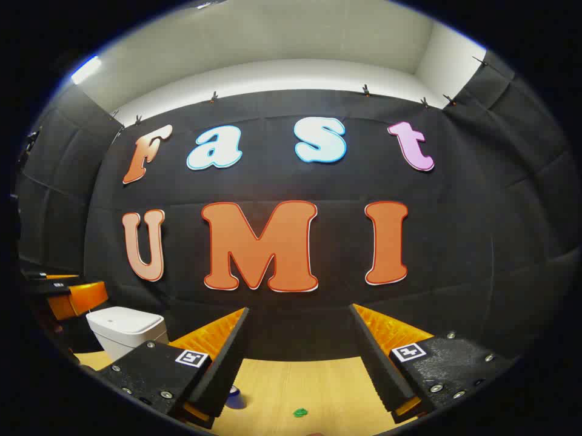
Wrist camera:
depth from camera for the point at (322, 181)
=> ~0.678 metres
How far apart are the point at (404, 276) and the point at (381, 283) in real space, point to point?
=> ~0.108 metres
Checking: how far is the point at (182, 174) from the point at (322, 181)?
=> ~0.548 metres
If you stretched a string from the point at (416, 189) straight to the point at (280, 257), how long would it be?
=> ~0.625 metres
